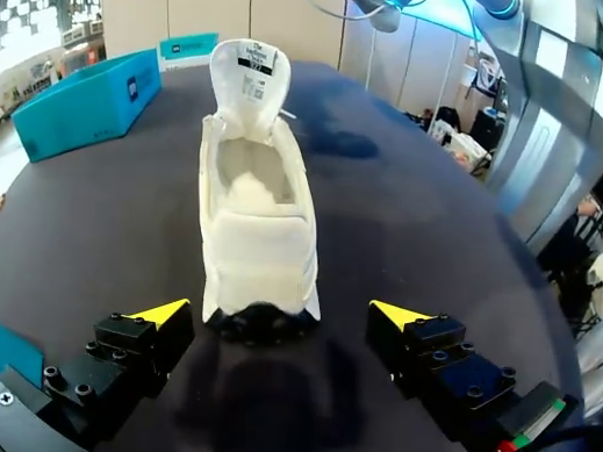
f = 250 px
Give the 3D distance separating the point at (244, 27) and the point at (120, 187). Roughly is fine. 211 cm.
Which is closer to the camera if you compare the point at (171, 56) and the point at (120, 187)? The point at (120, 187).
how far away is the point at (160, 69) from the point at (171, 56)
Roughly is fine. 12 cm.
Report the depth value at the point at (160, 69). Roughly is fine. 126 cm.
